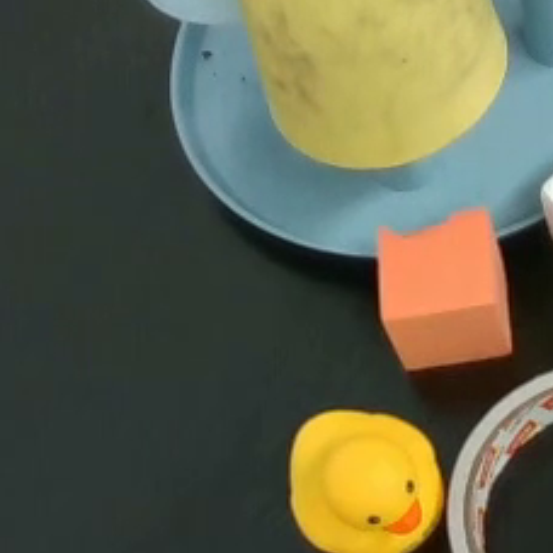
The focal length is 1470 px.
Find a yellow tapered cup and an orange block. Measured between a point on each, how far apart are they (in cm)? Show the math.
Yellow tapered cup: pixel (379, 35), depth ≈ 44.1 cm
Orange block: pixel (442, 272), depth ≈ 47.5 cm
Difference across the image ≈ 7.1 cm
Depth difference = 47.5 − 44.1 = 3.4 cm
Straight-line distance = √(difference across the image² + depth difference²) = √(7.1² + 3.4²) = 7.9 cm
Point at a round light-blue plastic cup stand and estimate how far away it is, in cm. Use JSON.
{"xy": [551, 112], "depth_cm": 54.1}
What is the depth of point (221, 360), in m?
0.509
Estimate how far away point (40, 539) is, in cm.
48.5
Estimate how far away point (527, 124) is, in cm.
54.0
